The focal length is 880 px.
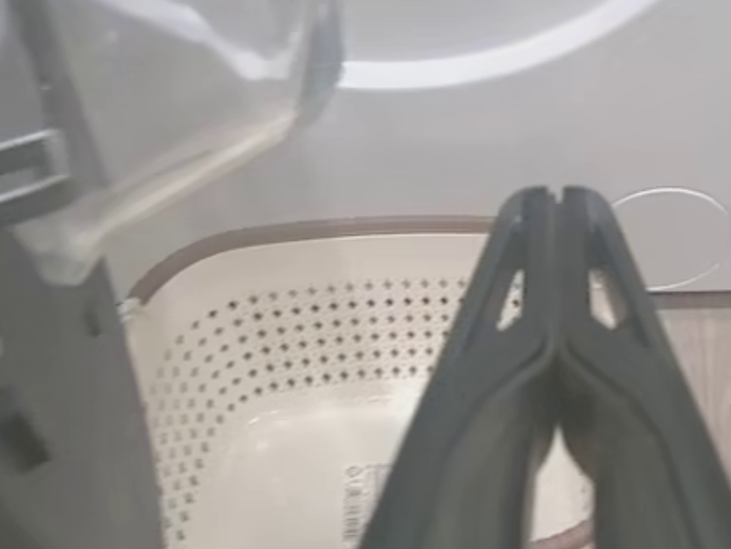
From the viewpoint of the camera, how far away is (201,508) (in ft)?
2.186

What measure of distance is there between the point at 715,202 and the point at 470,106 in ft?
0.682

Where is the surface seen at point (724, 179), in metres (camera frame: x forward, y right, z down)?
(0.612, 0.263, -0.068)

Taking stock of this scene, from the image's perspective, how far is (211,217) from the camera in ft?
2.244

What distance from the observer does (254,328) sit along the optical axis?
677 mm

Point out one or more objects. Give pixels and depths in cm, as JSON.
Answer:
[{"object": "basket", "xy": [281, 347], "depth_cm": 69.4}, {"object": "washer", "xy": [603, 79], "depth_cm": 56.0}]

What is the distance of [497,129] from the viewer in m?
0.601

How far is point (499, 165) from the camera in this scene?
0.623 m

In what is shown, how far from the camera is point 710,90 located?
0.554 meters

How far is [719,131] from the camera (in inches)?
22.79

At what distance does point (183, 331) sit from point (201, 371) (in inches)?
1.44

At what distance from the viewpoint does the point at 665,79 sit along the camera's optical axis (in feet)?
1.816

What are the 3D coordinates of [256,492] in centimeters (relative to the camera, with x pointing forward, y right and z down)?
(68.2, -7.2, 15.3)

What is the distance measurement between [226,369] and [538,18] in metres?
0.338
